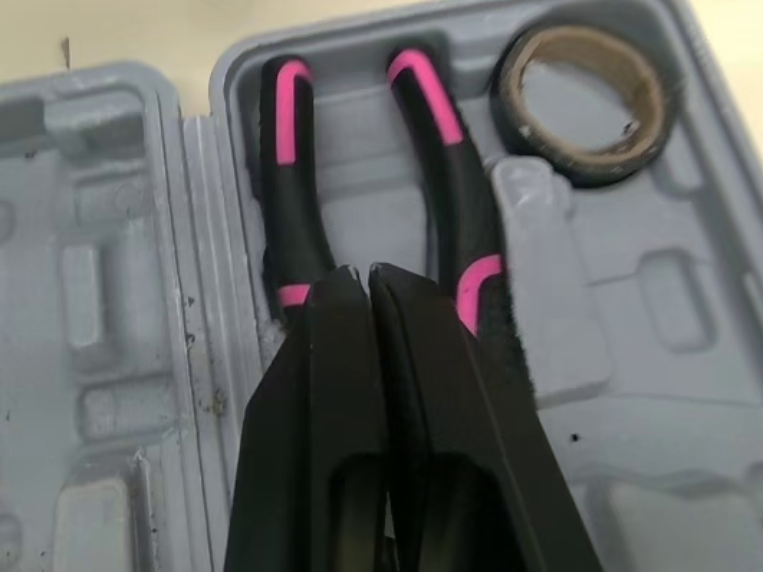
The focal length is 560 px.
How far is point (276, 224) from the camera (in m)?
0.12
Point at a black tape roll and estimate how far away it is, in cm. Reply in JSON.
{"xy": [595, 51], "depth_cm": 13.6}
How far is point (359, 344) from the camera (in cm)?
7.0
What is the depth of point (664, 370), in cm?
12.2
